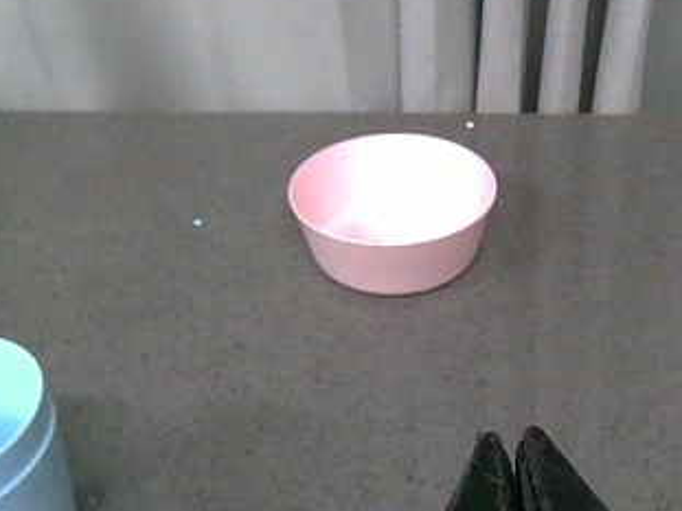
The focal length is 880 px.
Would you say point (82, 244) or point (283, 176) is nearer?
point (82, 244)

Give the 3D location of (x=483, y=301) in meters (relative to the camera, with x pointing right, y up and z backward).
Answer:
(0.079, -0.025, -0.477)

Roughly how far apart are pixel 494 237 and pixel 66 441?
262 millimetres

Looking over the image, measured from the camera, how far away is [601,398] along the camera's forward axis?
0.411 metres

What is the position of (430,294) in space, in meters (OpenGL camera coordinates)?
(0.051, -0.022, -0.486)

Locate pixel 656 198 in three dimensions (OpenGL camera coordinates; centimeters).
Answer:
(20.6, 3.7, -55.0)

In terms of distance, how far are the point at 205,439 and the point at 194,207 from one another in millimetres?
204

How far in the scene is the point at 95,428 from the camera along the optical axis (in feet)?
1.397

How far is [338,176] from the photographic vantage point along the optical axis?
0.541 m

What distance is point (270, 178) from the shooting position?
0.599 meters

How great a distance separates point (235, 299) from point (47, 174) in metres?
0.208

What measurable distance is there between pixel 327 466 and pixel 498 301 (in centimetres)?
14.2

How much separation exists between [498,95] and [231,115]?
20.3cm

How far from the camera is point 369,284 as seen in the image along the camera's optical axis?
0.482 meters

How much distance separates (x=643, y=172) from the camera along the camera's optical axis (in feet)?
1.890

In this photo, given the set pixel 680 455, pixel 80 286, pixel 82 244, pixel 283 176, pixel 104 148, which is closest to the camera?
pixel 680 455

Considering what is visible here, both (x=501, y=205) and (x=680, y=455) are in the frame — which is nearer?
(x=680, y=455)

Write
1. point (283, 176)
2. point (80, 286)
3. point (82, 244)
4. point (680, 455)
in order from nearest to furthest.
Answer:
point (680, 455) → point (80, 286) → point (82, 244) → point (283, 176)

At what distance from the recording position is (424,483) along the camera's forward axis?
0.380 meters

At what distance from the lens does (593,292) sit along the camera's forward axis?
0.477 meters

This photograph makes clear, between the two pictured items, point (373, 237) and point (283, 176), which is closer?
point (373, 237)

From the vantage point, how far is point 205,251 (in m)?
0.536

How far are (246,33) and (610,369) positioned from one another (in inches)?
14.93
